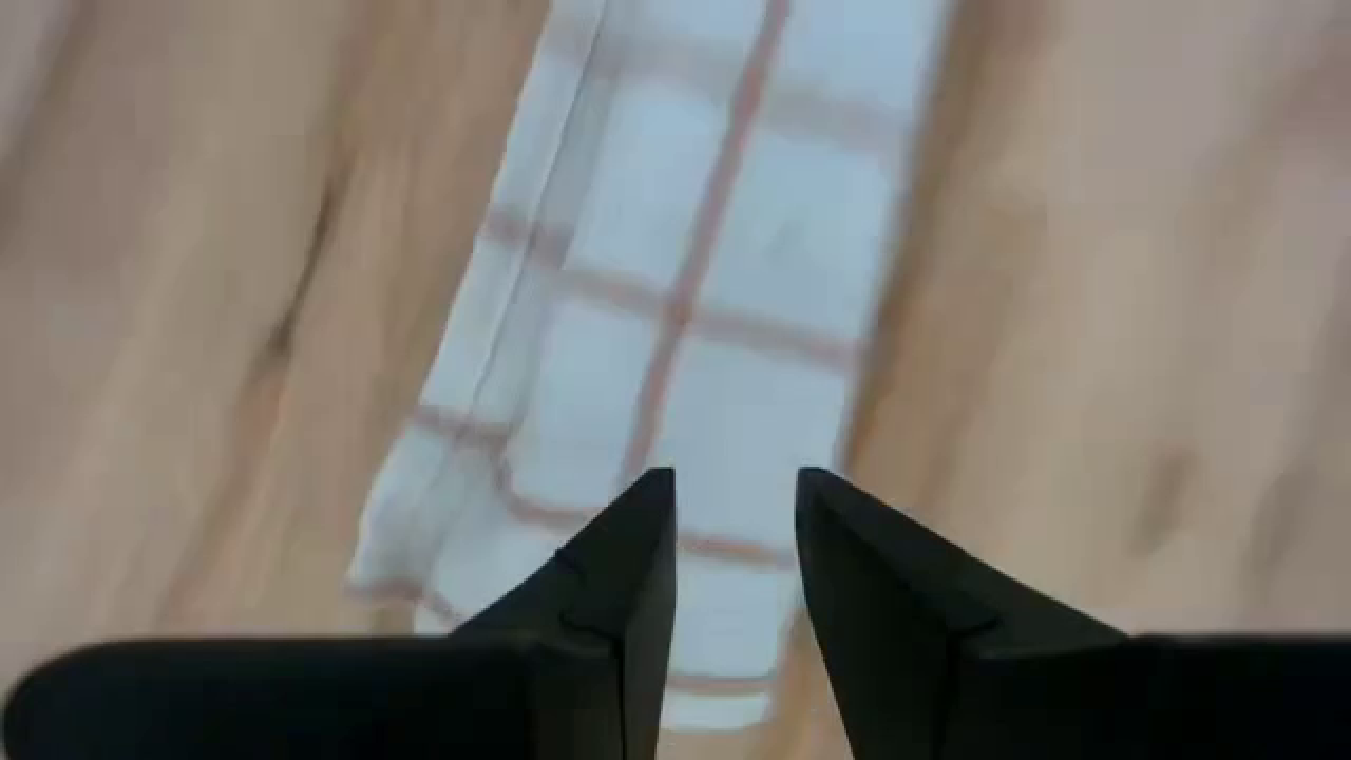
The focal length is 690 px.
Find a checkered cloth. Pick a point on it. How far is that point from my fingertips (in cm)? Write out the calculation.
Where the fingertips would meet: pixel (744, 507), depth ≈ 11.0 cm
Checkered cloth: pixel (659, 328), depth ≈ 22.1 cm
Ahead = object depth - fingertip depth = 22.1 - 11.0 = 11.1 cm
Right of the fingertips ≈ -1.7 cm
Down from the fingertips ≈ -3.8 cm
Total distance = √(ahead² + right² + down²) = √(11.1² + (-1.7)² + (-3.8)²) = 11.9 cm
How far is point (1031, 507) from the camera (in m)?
0.241
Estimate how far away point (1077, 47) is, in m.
0.246
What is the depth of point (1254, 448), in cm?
25.5
